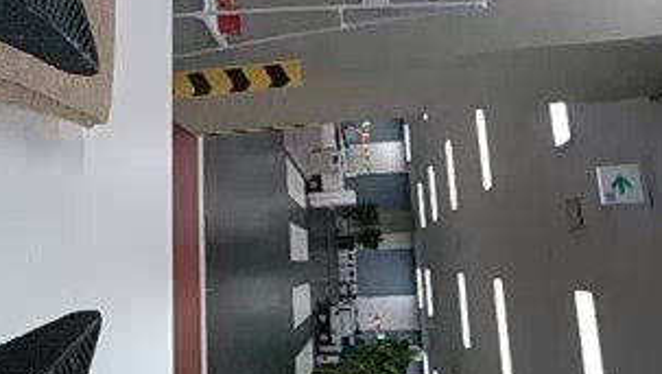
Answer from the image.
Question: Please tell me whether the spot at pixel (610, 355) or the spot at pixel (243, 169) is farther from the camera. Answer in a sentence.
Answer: The spot at pixel (243, 169), it's more distant.

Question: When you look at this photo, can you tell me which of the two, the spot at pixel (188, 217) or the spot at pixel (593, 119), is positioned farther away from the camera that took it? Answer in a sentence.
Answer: The spot at pixel (593, 119) sits farther back.

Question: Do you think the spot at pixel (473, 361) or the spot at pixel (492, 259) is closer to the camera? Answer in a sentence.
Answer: The nearer one is the spot at pixel (492, 259).

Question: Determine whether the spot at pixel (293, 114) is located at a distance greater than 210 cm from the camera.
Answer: yes

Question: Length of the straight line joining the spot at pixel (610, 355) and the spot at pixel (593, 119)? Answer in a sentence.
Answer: That's roughly 167 cm.

